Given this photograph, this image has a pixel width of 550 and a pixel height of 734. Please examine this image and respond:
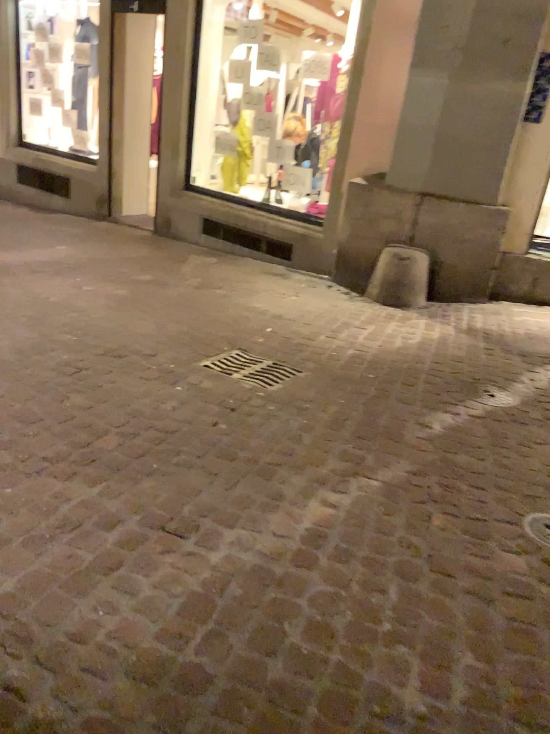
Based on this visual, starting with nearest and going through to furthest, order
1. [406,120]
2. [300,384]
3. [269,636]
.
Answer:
[269,636], [300,384], [406,120]

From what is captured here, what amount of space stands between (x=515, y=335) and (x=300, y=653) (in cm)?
310

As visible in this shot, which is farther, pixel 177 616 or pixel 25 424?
pixel 25 424

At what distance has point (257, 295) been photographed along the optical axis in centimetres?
463

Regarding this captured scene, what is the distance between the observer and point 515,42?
4049mm

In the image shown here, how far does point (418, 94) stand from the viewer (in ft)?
14.5

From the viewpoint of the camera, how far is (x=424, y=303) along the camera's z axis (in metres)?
4.57

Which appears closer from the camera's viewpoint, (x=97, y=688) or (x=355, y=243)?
(x=97, y=688)

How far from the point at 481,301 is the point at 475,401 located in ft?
5.98

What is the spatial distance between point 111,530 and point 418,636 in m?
0.96

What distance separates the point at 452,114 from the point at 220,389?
2.76 m

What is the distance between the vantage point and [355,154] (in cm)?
492

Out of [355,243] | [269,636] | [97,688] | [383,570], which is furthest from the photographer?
[355,243]

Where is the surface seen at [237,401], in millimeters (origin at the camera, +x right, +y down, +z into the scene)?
(-177, 163, 2898)

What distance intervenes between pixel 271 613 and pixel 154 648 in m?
0.32

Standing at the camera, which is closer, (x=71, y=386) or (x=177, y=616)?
(x=177, y=616)

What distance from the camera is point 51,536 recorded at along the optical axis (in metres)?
1.88

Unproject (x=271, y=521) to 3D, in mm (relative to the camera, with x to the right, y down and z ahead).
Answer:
(-10, 516, 2044)

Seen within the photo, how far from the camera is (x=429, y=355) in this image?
3647 mm

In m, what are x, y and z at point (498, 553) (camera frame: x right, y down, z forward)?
(0.73, 0.61, 2.00)

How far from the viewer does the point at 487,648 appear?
1624 millimetres

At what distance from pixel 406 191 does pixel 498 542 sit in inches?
126

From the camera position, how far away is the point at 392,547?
198 centimetres
